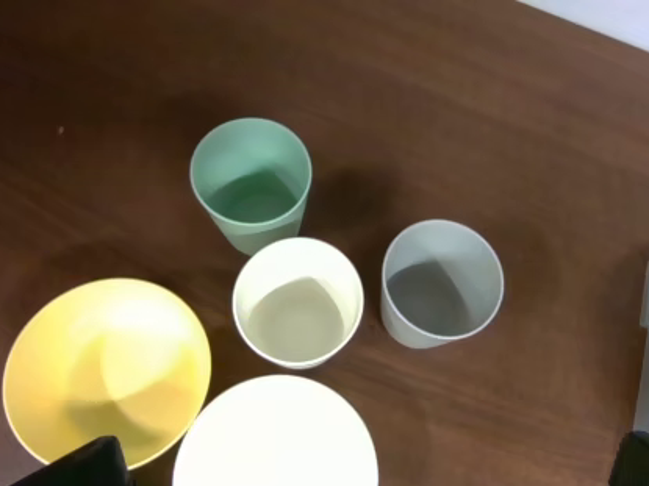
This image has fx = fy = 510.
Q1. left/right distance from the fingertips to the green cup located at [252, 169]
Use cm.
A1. It comes to 9.2 cm to the left.

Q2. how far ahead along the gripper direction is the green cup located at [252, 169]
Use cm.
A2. Around 30.3 cm to go.

